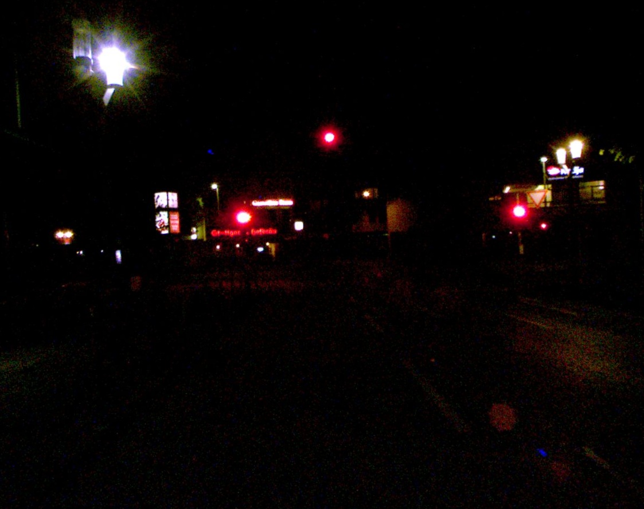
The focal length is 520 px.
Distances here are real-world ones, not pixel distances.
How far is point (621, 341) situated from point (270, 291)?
14.7 m

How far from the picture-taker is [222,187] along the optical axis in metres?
55.3

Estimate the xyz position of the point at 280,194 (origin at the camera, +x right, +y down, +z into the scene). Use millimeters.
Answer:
(-4171, -6695, 57806)

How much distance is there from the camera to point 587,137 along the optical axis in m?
42.7

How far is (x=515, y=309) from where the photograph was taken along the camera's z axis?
13272mm

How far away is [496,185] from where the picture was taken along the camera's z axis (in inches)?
1835

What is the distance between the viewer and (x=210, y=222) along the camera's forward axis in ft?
180

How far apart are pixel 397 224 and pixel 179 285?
39643 millimetres

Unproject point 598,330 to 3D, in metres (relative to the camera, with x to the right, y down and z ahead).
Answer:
(5.30, 1.42, 9.77)

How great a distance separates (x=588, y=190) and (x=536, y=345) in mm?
39902

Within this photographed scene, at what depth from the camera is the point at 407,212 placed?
6090 centimetres

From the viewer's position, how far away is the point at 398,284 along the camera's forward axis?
24315 millimetres

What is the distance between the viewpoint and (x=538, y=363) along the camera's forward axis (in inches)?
285

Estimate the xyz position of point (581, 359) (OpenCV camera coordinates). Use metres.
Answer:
(3.79, 1.50, 7.46)

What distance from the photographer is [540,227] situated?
44.2 metres
